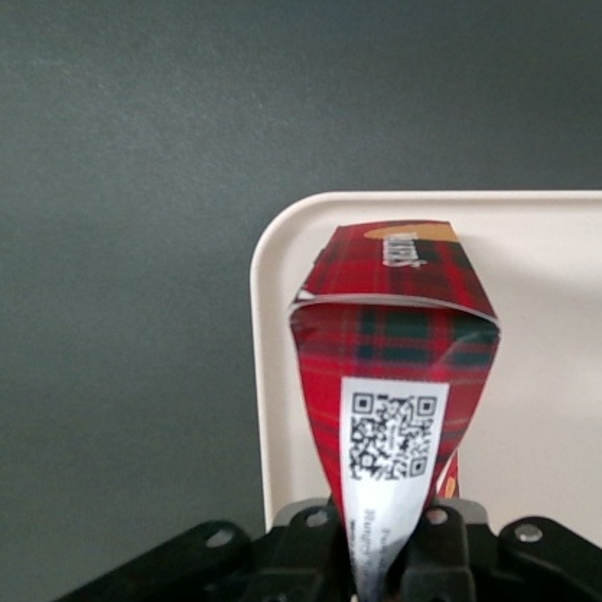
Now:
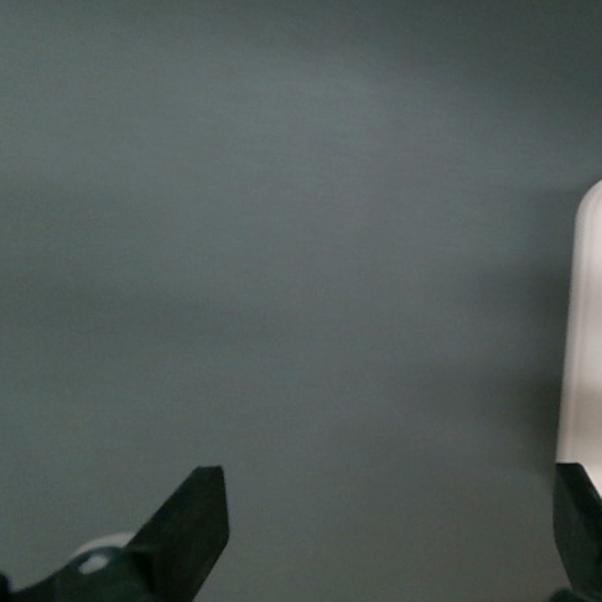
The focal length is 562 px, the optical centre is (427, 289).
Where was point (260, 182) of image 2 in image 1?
out of view
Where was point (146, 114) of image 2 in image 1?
out of view
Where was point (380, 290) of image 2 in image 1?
out of view
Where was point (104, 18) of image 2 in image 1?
out of view
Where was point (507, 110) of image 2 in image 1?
[104, 87]
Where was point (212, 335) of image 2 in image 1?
out of view
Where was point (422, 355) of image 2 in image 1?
[3, 542]
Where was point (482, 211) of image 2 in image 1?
[83, 273]
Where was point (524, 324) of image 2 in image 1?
[188, 467]
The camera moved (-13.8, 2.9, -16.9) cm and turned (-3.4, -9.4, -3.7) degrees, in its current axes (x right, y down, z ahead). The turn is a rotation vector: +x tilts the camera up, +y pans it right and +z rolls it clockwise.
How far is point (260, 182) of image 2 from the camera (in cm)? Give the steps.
Match in image 1: out of view, so can't triangulate
Depth by eye: about 41.8 cm
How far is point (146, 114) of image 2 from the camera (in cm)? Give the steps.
Match in image 1: out of view, so can't triangulate
Depth by eye: about 41.6 cm
